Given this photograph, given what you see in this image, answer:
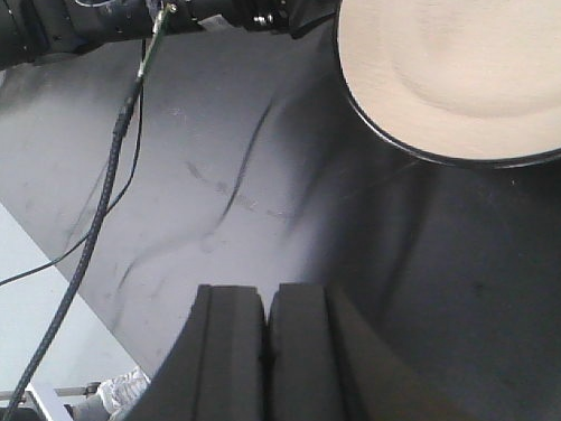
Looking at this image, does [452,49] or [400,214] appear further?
[400,214]

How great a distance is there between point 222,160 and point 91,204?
0.193 metres

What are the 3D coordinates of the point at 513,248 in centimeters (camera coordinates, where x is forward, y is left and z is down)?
(30.5, -12.5, 2.0)

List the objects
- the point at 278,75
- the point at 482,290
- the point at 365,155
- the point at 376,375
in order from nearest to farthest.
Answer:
the point at 376,375
the point at 482,290
the point at 365,155
the point at 278,75

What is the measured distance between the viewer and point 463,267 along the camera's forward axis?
12.56 inches

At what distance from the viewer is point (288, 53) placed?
468 mm

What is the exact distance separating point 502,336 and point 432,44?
0.164 m

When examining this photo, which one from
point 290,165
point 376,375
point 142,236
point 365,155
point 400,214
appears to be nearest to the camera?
point 376,375

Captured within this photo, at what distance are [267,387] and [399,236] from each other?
0.904 ft

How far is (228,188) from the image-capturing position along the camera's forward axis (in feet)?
1.517

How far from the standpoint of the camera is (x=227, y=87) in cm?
50.3

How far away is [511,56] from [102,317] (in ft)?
1.317

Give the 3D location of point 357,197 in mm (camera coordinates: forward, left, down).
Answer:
(379, -52, -9)

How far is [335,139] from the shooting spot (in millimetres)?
408

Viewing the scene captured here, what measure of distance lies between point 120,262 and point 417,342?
0.305 m

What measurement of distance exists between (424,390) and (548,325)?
23.3cm

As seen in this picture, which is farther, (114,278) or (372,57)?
(114,278)

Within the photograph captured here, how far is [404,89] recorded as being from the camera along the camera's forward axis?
310 mm

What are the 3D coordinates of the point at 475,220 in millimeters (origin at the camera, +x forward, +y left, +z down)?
(323, -111, 5)

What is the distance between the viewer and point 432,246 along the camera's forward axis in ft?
1.096

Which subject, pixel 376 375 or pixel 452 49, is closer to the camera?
pixel 376 375

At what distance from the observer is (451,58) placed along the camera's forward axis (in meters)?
0.309

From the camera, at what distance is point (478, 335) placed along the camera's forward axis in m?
0.303
